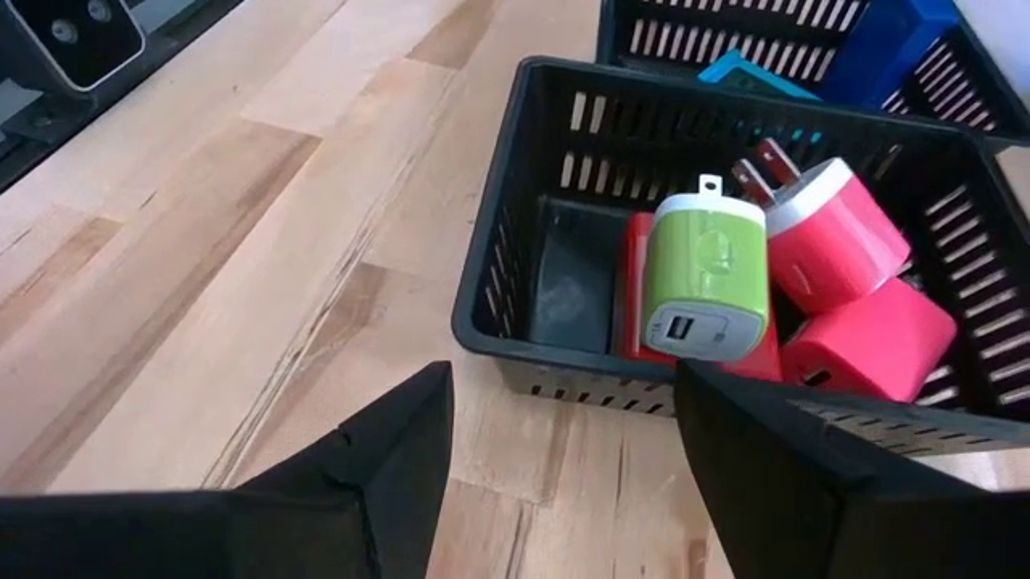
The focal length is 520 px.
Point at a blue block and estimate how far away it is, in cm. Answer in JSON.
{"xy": [898, 26], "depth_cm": 20.8}
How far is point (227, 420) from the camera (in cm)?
15.0
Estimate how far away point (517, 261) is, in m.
0.168
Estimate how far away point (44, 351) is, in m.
0.157
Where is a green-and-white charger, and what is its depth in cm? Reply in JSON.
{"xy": [705, 267], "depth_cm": 12.3}
